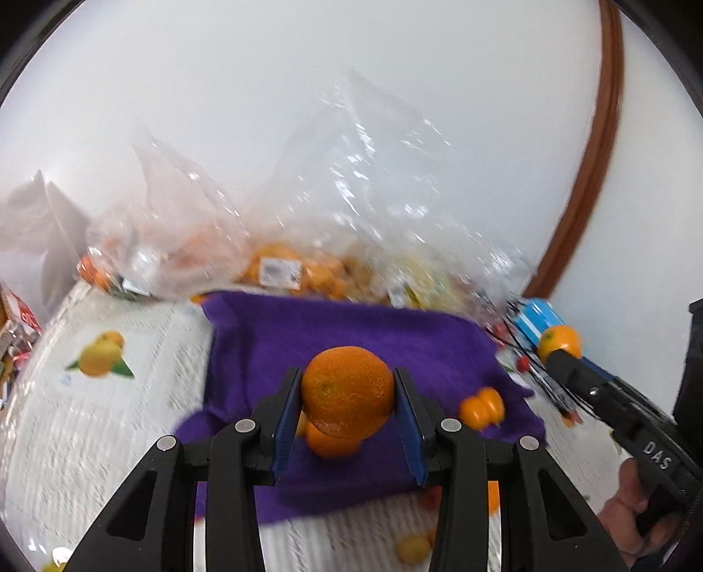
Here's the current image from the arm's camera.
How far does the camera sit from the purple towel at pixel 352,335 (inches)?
12.6 inches
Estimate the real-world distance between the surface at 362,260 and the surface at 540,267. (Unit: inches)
21.9 inches
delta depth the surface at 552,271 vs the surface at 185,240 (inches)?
13.1 inches
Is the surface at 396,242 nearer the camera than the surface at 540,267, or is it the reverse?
the surface at 396,242
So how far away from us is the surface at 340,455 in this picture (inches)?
7.0 inches
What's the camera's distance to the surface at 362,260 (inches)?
13.6 inches
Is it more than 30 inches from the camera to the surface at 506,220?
nope
